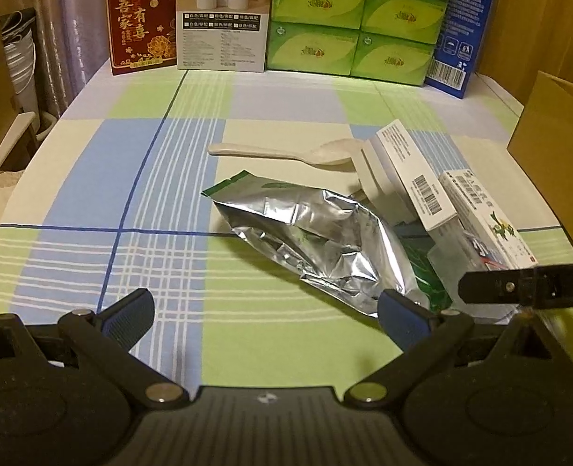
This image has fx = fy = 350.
Is point (88, 277) nearer to the point the photo was taken from than point (303, 17)? (Y/N) Answer: Y
Is point (389, 340) nearer to the point the photo was taken from than point (99, 136)? (Y/N) Answer: Y
Is point (544, 282) nearer to the point the photo was taken from than point (74, 323)? (Y/N) Answer: N
For this image, is point (358, 29) less than 19 cm away from the camera? (Y/N) Answer: N
What is the distance between point (544, 282) and point (99, 136), measured point to point, in cm? Just the number. Answer: 40.2
